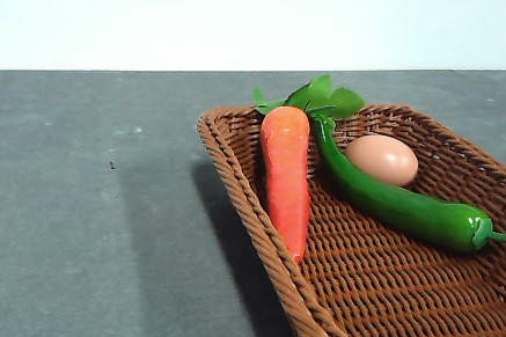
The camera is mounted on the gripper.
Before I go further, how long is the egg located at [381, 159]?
5.6cm.

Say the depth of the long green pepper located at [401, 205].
37.0cm.

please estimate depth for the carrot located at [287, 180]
36.4cm.

